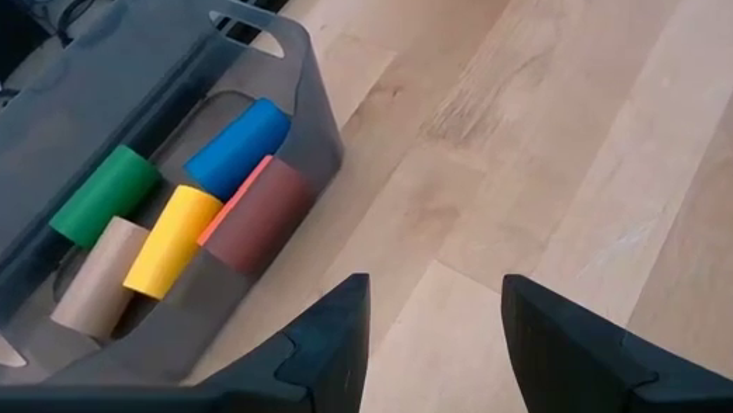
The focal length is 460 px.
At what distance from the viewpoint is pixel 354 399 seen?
9.0 cm

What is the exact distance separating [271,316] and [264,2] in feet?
0.773

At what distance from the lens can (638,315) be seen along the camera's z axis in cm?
19.6

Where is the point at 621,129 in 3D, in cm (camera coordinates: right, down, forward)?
(13.8, -4.2, 24.0)

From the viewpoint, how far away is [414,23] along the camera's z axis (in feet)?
1.035

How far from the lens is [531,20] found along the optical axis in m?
0.291

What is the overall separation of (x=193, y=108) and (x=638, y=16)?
0.296 meters

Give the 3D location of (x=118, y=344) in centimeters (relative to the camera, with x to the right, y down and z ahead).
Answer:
(-10.1, 5.7, 19.0)

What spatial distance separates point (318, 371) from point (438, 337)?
0.531 ft

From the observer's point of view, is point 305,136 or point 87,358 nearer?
point 87,358

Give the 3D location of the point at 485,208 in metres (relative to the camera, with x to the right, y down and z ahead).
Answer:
(0.063, 0.001, 0.240)

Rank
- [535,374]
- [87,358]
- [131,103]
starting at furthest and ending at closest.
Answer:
[131,103] > [87,358] > [535,374]

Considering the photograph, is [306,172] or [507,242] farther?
[306,172]

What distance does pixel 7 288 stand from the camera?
0.278 meters

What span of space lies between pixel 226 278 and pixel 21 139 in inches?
5.49

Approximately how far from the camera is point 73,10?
2.168 m

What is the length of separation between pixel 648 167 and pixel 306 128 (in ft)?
0.576

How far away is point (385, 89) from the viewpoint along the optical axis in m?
0.295

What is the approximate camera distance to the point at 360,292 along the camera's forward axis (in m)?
0.094

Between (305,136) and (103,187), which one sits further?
(103,187)

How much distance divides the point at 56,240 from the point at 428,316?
234 millimetres

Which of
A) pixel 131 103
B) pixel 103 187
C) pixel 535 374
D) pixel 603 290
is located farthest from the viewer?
pixel 131 103

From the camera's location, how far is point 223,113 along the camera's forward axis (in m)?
0.320
